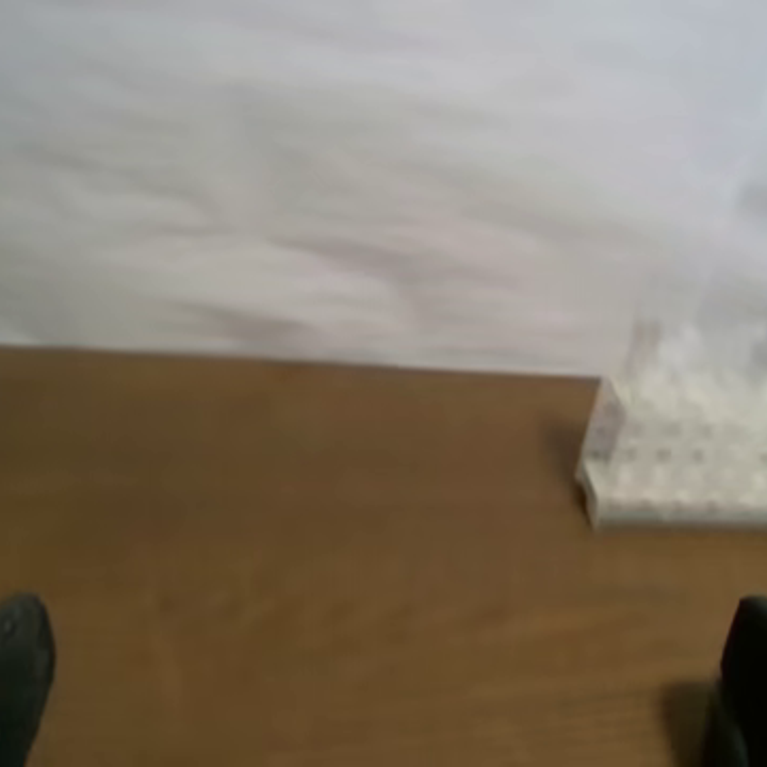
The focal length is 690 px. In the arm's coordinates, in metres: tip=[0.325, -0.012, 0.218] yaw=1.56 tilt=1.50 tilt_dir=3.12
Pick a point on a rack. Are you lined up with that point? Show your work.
Rack: at (746, 452)
Where the gripper would land if lowered vertically: below the image
Offset right in the image: about 0.230 m
Offset up in the image: about 0.291 m
Image right, in the arm's axes = (cos(yaw), sin(yaw)) = (cos(1.56), sin(1.56)) = (0.011, 1.000)
Image up, in the arm's axes = (-sin(yaw), cos(yaw)) = (-1.000, 0.011)
Move = offset right * image right + offset up * image up = 0.230 * (0.011, 1.000) + 0.291 * (-1.000, 0.011) = (-0.288, 0.233) m
Goal = tip + move = (0.325, -0.012) + (-0.288, 0.233) = (0.037, 0.221) m
Distance to move = sqrt((-0.288)^2 + 0.233^2) = 0.370 m
Lined up (within 0.02 m)? 0.370 >= 0.02, so no
